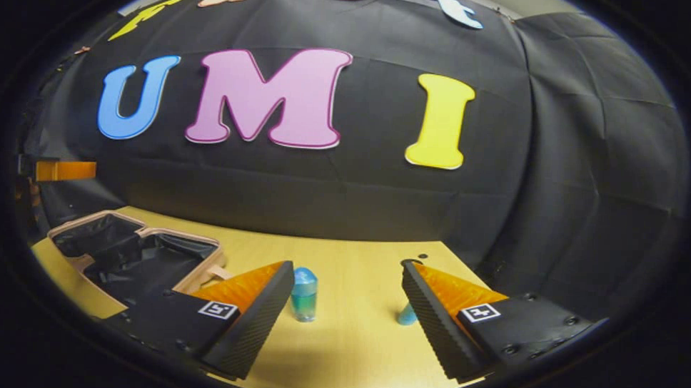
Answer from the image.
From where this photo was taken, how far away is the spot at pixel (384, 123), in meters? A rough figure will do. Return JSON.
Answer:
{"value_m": 0.49}
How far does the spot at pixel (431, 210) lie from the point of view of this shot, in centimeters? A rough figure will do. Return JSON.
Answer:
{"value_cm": 57}
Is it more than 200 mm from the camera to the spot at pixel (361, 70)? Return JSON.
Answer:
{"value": true}
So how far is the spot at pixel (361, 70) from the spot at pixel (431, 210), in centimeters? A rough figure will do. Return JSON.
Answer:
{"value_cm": 44}
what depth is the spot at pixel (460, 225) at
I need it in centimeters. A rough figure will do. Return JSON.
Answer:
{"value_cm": 60}
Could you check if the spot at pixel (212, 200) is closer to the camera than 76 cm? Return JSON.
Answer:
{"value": true}
